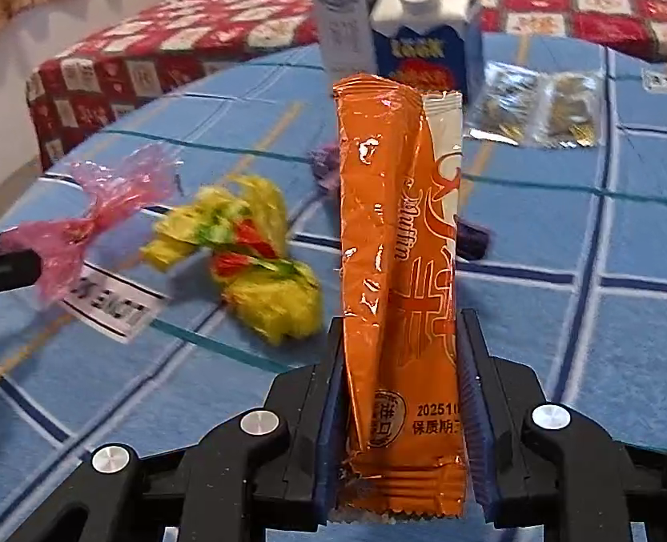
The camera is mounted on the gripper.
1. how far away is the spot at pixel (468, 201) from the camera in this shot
26.3 centimeters
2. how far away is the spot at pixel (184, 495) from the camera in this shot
7.0 centimeters
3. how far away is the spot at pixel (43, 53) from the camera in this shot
173.0 centimeters
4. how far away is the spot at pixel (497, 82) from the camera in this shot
36.3 centimeters
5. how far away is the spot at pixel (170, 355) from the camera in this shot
22.0 centimeters
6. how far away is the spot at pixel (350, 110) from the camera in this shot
15.5 centimeters
